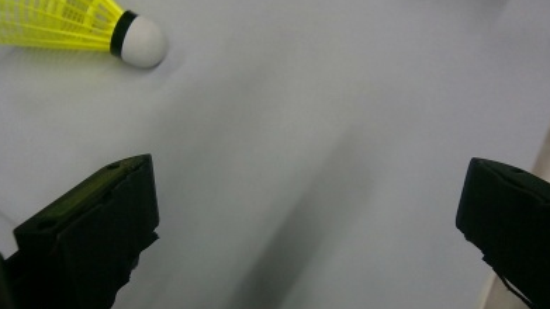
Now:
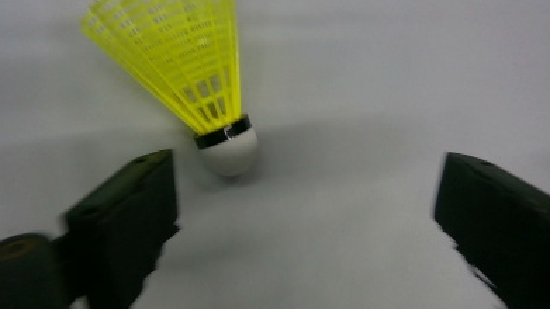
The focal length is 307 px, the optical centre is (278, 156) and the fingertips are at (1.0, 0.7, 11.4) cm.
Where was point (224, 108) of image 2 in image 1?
[108, 10]
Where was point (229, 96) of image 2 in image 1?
out of view
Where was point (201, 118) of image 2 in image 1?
[100, 29]
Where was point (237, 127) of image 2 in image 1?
[126, 16]
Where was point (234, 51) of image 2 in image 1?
out of view
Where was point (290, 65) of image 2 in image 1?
out of view
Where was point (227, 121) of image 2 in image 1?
[117, 18]
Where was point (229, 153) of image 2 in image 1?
[142, 44]
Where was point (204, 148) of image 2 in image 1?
[120, 49]
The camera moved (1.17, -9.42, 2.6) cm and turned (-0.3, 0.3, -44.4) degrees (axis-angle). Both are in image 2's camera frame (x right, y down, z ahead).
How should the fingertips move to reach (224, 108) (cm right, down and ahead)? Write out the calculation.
In image 1: (108, 10)
Lens distortion: small
Corrected for the turn = (108, 10) rotated by (0.3, -0.3, 44.4) degrees = (258, -70)
Parallax in y = -70 - 108 = -178 px
Pixels from centre = -70 - 156 = -226 px
Depth = (focal length * move down - pixels from centre * move ahead) / parallax = (307 * (-9.42) - (-226) * 2.6) / (-178) = (-2891.94 - (-587.6)) / (-178) = -2304.34 / (-178) = 12.9 cm
Right of the camera = (x - centre x) * depth / focal length = (224 - 278) * 12.9 / 307 = -2.3 cm
Down from the camera = (y - centre y) * depth / focal length = (108 - 156) * 12.9 / 307 = -2.0 cm
From the fingertips = (right, down, depth) - fingertips = (-2.3, -2.0, 12.9) - (1.0, 0.7, 11.4) = (-3.3, -2.7, 1.5) cm
Would the fingertips close on that exact spot? no
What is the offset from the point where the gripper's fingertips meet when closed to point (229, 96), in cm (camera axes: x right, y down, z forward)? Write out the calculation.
In image 1: out of view, so can't triangulate
Estimated depth ~ 12.8 cm
Right of the camera = (x - centre x) * depth / focal length = (229 - 278) * 12.8 / 307 = -2.0 cm
Down from the camera = (y - centre y) * depth / focal length = (96 - 156) * 12.8 / 307 = -2.5 cm
From the fingertips = (right, down, depth) - fingertips = (-2.0, -2.5, 12.8) - (1.0, 0.7, 11.4) = (-3.0, -3.2, 1.4) cm
Would the fingertips close on that exact spot? no
